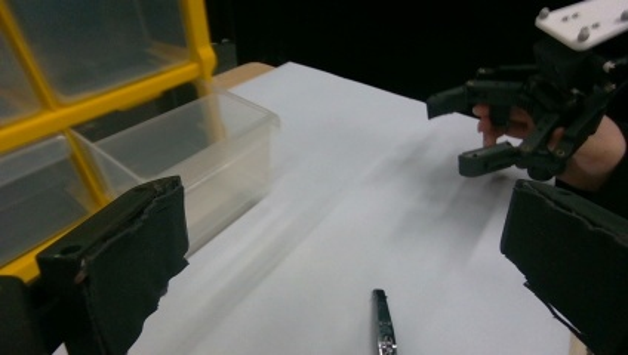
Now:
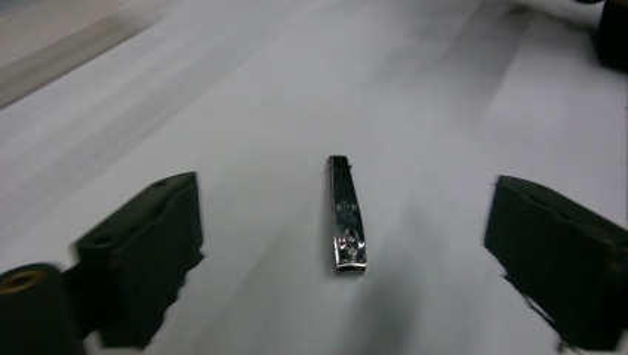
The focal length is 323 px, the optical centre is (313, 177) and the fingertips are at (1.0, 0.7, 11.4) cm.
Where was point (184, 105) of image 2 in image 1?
[287, 254]
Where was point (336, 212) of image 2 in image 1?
[379, 325]
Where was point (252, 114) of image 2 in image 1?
[326, 259]
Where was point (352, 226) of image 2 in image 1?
[389, 335]
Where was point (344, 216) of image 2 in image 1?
[384, 329]
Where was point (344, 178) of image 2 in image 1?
[383, 304]
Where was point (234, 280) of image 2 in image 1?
out of view
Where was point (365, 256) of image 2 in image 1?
[396, 353]
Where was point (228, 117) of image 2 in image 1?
[313, 262]
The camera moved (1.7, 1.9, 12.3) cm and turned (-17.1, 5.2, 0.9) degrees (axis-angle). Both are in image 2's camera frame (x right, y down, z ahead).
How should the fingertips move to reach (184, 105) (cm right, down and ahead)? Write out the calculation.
Same point in image 1: (287, 254)
Lens distortion: small
Without the rotation = (287, 254) rotated by (17.1, -5.2, -0.9) degrees = (258, 157)
Disparity in x = 258 − 184 = 74 px
Pixels from centre = 258 − 313 = -55 px
Depth = (focal length × move right − pixels from centre × move ahead) / disparity = (323 × 1.7 − (-55) × 12.3) / 74 = (549.1 − (-676.5)) / 74 = 1225.6 / 74 = 16.6 cm
Right of the camera = (x − centre x) × depth / focal length = (184 − 313) × 16.6 / 323 = -6.6 cm
Down from the camera = (y − centre y) × depth / focal length = (105 − 177) × 16.6 / 323 = -3.7 cm
From the fingertips = (right, down, depth) − fingertips = (-6.6, -3.7, 16.6) − (1.0, 0.7, 11.4) = (-7.6, -4.4, 5.2) cm
Between the fingers? no
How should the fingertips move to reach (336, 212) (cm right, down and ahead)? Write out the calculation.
Same point in image 1: (379, 325)
Lens distortion: small, but the point shifts too little to triangulate reliably
Estimated depth ≈ 13.0 cm
Right of the camera = (x − centre x) × depth / focal length = (336 − 313) × 13.0 / 323 = 0.9 cm
Down from the camera = (y − centre y) × depth / focal length = (212 − 177) × 13.0 / 323 = 1.4 cm
From the fingertips = (right, down, depth) − fingertips = (0.9, 1.4, 13.0) − (1.0, 0.7, 11.4) = (-0.1, 0.7, 1.6) cm
Between the fingers? maybe
